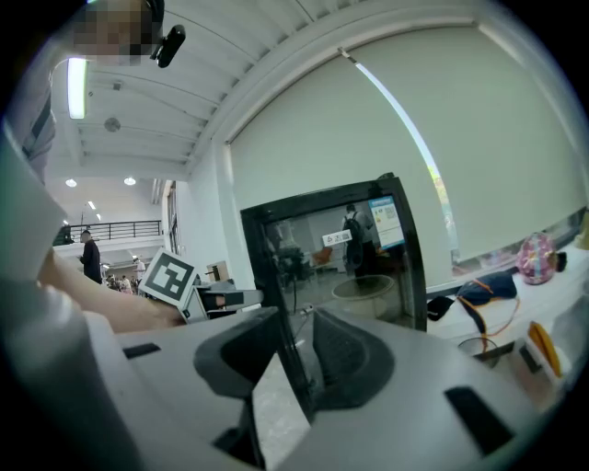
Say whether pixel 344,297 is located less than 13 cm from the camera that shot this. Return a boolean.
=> false
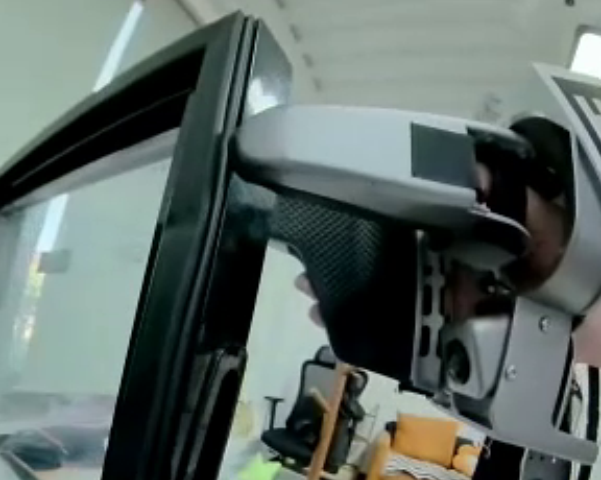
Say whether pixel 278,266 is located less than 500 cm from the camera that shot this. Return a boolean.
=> true
